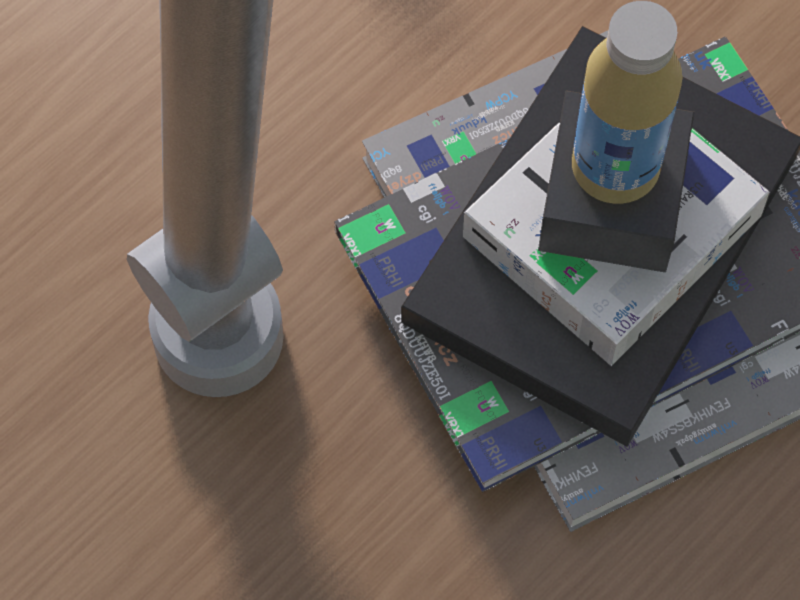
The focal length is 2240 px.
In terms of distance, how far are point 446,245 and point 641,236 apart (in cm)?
11.9

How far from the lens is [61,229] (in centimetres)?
123.6

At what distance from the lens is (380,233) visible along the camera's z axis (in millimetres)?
1195

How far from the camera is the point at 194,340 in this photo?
1165 millimetres

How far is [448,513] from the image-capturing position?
1.173 meters

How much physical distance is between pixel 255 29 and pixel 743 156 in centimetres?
45.1

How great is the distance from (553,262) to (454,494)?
13.9 cm

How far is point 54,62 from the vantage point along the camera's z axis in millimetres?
1277

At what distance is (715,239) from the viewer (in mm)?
1134

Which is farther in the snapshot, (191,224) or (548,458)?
(548,458)

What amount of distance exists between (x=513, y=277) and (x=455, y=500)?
0.122 m

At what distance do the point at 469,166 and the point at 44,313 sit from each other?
0.800 feet

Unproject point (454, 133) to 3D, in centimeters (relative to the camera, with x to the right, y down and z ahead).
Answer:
(3.0, -9.2, 123.6)

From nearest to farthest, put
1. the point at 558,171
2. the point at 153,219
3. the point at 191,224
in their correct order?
the point at 191,224 < the point at 558,171 < the point at 153,219

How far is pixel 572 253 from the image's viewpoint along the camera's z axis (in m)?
1.125

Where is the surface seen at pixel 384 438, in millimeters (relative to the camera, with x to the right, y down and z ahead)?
(-8, 73, 1189)

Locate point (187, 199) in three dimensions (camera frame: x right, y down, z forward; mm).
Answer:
(-92, -43, 969)

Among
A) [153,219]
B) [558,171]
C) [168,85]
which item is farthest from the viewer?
[153,219]

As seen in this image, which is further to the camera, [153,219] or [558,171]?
[153,219]

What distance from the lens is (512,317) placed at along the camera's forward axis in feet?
3.774

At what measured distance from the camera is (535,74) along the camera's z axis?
125.0 cm

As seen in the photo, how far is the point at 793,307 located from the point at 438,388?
0.192 m
